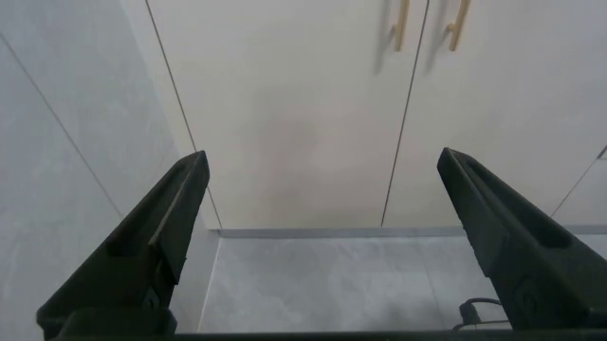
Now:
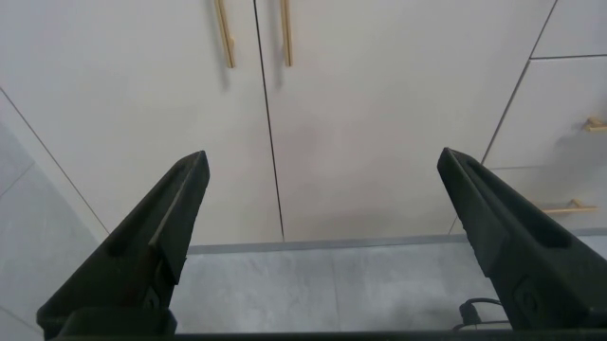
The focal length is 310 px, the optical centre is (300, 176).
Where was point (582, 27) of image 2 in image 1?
out of view
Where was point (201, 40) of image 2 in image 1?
[376, 25]
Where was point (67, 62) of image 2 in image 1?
[242, 43]
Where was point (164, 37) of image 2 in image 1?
[343, 21]
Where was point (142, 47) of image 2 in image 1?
[319, 30]
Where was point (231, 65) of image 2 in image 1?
[399, 50]
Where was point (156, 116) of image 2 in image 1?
[306, 98]
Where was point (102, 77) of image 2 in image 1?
[270, 58]
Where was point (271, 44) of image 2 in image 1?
[439, 31]
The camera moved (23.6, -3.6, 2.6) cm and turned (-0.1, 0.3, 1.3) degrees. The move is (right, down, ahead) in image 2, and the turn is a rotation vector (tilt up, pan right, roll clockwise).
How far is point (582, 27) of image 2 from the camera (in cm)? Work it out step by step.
Same point in image 1: out of view, so can't triangulate
Estimated depth ≈ 42.2 cm
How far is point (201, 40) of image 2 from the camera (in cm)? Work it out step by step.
Same point in image 1: (376, 25)
Lens distortion: small
Without the rotation = (376, 25) rotated by (0.1, -0.3, -1.3) degrees = (371, 23)
Shift in x = 371 - 201 = 170 px
Pixels from centre = 371 - 300 = 71 px
Depth = (focal length · move right - pixels from centre · move ahead) / shift = (310 · 23.6 - 71 · 2.6) / 170 = (7316 - 184.6) / 170 = 7131.4 / 170 = 41.9 cm
